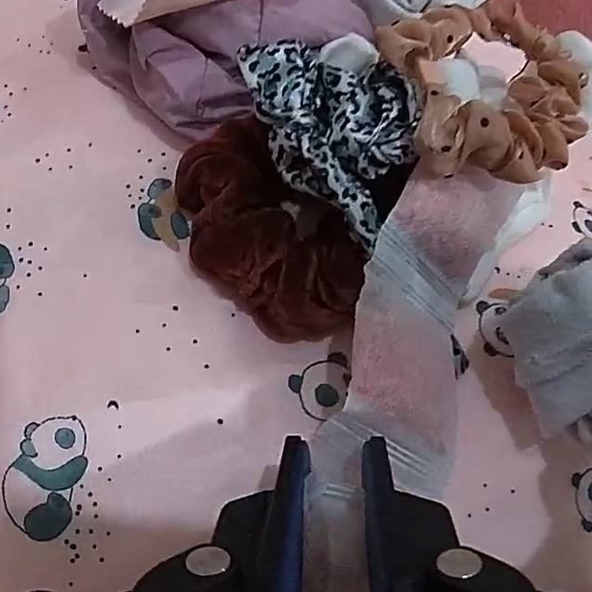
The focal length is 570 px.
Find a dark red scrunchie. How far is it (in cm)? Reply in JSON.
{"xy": [299, 286], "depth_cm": 15.3}
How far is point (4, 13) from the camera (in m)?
0.195
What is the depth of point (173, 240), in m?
0.167
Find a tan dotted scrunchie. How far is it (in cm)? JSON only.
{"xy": [518, 137], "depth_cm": 14.7}
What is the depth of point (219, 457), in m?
0.142
